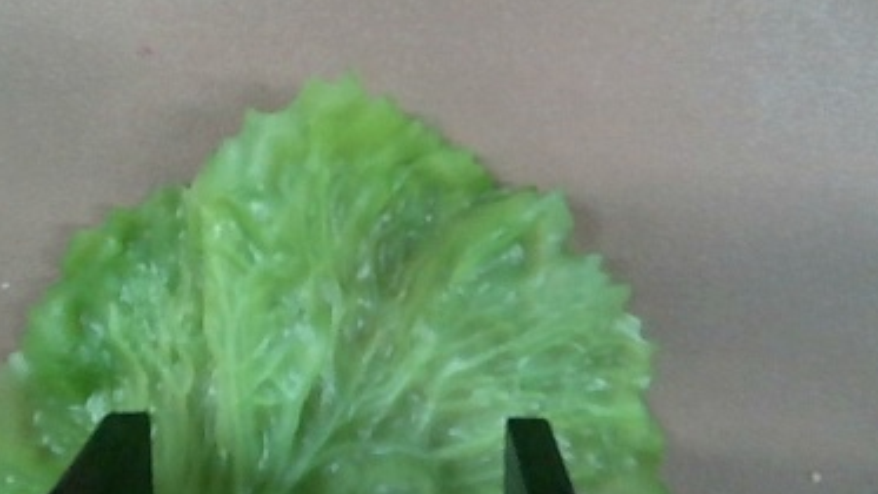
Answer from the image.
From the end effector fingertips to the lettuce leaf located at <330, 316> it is 2.8 cm.
